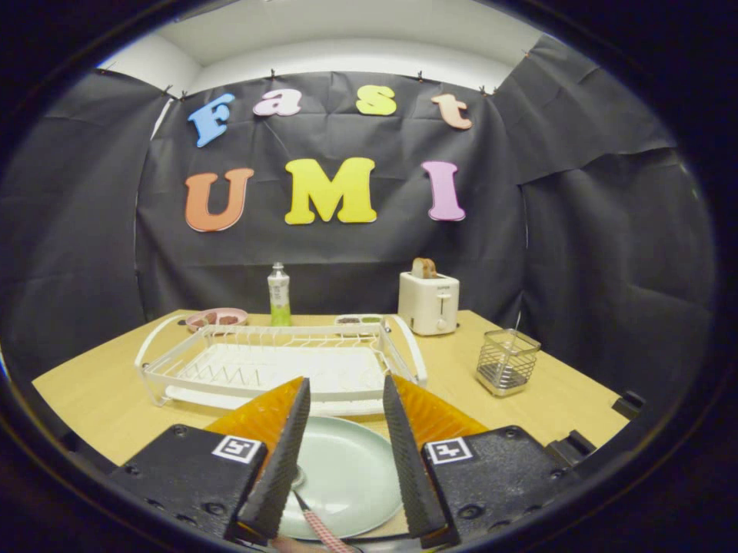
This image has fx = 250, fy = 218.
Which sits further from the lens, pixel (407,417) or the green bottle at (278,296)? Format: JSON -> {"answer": "green bottle at (278,296)"}
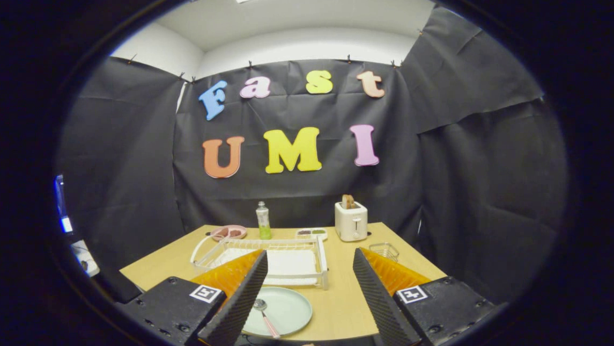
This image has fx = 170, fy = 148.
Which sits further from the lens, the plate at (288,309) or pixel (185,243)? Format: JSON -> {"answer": "pixel (185,243)"}
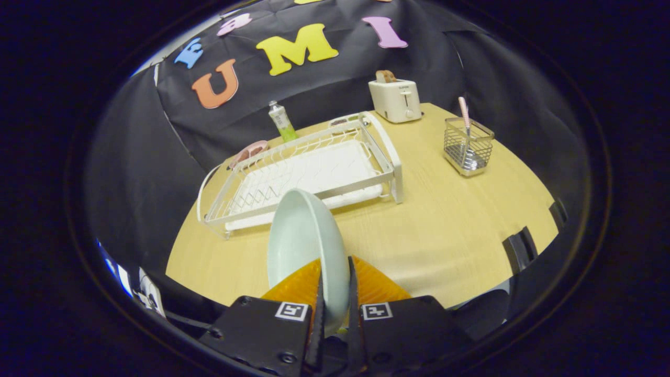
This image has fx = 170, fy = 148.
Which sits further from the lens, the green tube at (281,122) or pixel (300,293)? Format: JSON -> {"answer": "green tube at (281,122)"}
